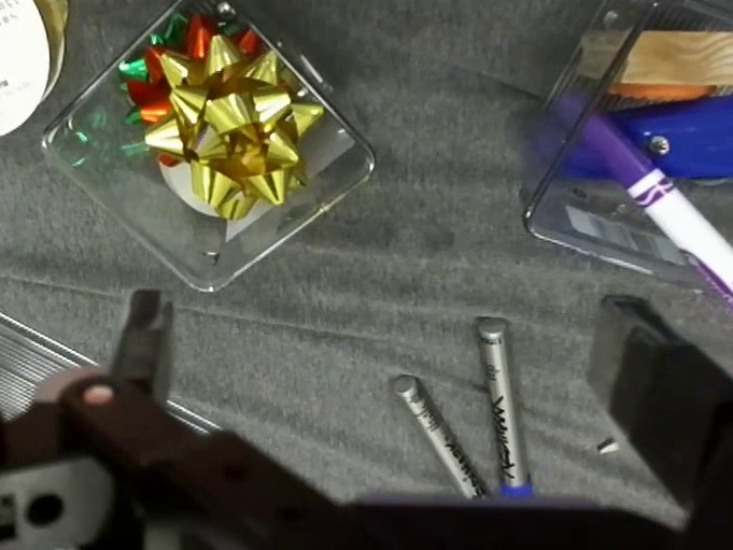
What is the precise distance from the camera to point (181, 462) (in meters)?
0.091

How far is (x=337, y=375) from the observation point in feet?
1.563

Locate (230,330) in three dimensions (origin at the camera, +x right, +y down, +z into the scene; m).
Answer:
(-0.080, 0.033, 0.459)

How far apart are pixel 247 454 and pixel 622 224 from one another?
0.276 meters

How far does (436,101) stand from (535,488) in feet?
0.892

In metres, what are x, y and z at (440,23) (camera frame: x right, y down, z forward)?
(0.032, -0.113, 0.357)

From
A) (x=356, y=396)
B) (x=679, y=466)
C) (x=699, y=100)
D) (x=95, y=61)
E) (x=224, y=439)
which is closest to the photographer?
(x=224, y=439)

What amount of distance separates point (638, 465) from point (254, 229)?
283 millimetres

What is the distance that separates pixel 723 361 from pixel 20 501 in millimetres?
430

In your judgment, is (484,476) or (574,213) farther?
(484,476)

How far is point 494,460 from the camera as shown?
0.515 m

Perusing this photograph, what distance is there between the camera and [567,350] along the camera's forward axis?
460mm

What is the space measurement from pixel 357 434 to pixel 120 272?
18.2 cm

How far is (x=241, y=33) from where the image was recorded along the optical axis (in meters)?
0.311

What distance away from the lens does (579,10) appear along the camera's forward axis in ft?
1.168

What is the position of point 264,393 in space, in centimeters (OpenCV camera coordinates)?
(-6.4, 7.3, 48.8)

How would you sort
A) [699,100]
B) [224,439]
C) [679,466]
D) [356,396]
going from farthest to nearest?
[356,396] > [699,100] > [679,466] > [224,439]

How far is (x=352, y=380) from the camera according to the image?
480 millimetres

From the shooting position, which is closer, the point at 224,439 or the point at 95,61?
the point at 224,439

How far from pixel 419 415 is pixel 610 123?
0.732 feet

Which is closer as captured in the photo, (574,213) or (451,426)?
(574,213)

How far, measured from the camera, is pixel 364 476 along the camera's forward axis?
53.2 cm

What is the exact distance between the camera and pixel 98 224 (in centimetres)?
41.5
